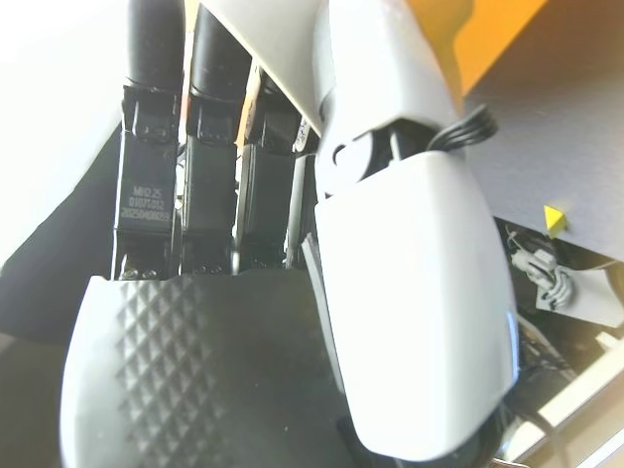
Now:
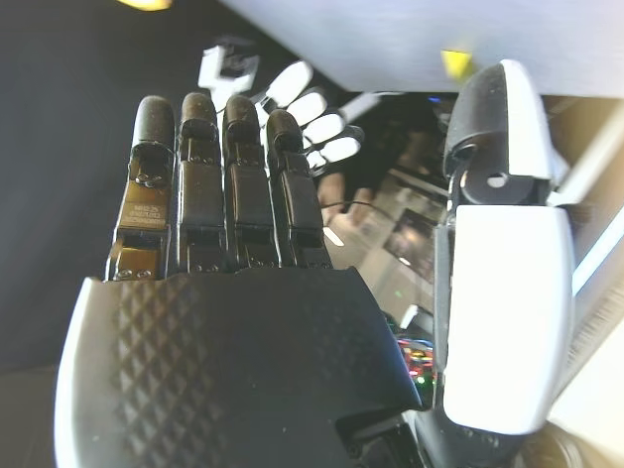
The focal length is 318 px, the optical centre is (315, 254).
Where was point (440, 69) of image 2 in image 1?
[532, 214]
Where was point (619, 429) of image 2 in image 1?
out of view
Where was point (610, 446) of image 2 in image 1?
out of view
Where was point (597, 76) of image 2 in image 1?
out of view
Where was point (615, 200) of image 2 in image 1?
out of view
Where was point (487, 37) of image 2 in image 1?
[585, 210]
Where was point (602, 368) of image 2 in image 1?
out of view
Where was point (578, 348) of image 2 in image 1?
out of view
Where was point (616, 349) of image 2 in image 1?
out of view
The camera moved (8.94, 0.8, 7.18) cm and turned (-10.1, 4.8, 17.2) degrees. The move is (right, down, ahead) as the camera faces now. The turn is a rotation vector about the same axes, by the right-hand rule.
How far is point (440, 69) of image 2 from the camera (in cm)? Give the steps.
In image 1: (532, 214)
Lens distortion: too large to triangulate
Depth ≈ 42.7 cm
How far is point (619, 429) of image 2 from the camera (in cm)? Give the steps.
In image 1: out of view, so can't triangulate
Depth ≈ 34.5 cm
